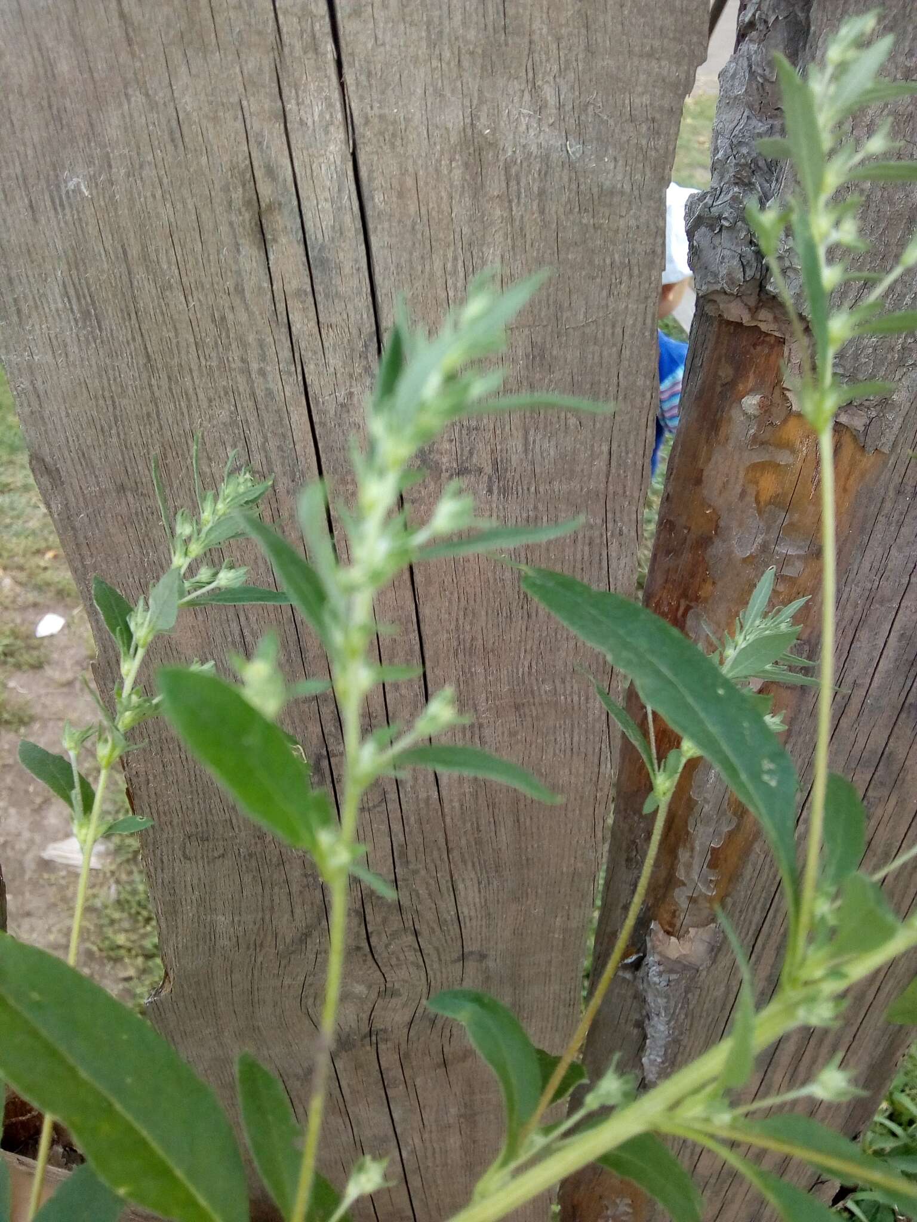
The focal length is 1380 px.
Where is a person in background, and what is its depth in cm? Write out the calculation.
Position in the image: (668, 307)
Opposite edges: (653, 473), (677, 187)
Apparent span = sqrt((677 - 653)^2 + (473 - 187)^2) = 287 px
True span: about 44.2 cm
Distance from the camera = focal length * true span / apparent span = 1380 * 44.2 / 287 = 212.5 cm
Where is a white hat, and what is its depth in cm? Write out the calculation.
Position in the image: (676, 234)
Opposite edges: (675, 284), (676, 184)
Apparent span = sqrt((676 - 675)^2 + (284 - 184)^2) = 100 px
True span: about 16.0 cm
Distance from the camera = focal length * true span / apparent span = 1380 * 16.0 / 100 = 220.8 cm
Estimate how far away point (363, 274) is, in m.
1.129
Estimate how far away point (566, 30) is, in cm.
108.2
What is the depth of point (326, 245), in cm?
112.3
